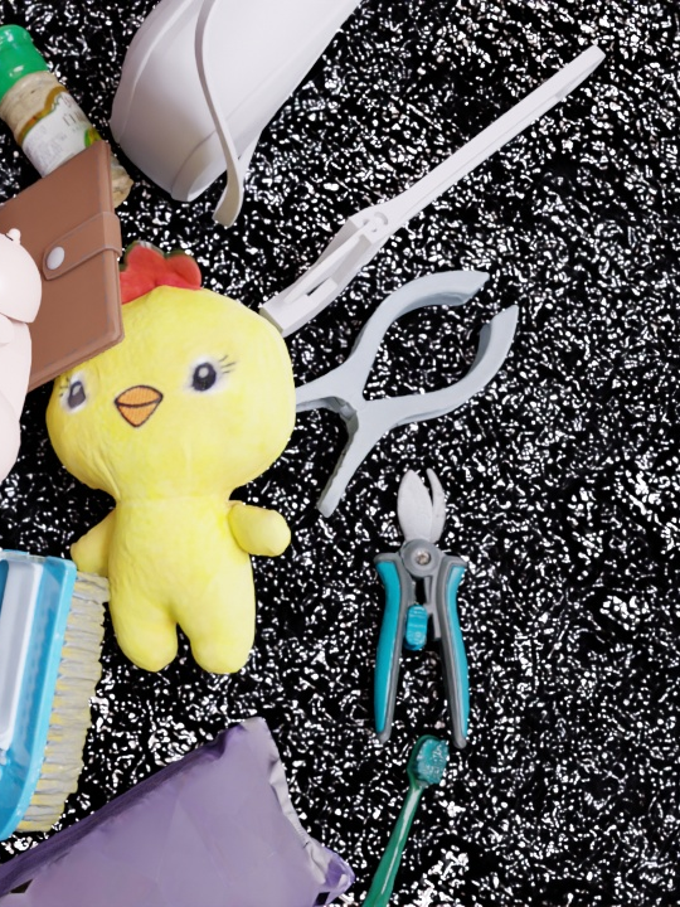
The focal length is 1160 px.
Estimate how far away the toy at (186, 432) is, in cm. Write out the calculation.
Endpoints: (170, 255), (154, 672)
Physical span: about 20.7 cm
Apparent span = sqrt((170 - 154)^2 + (672 - 255)^2) = 417 px
Depth = focal length * physical span / apparent span = 1160 * 20.7 / 417 = 57.6 cm
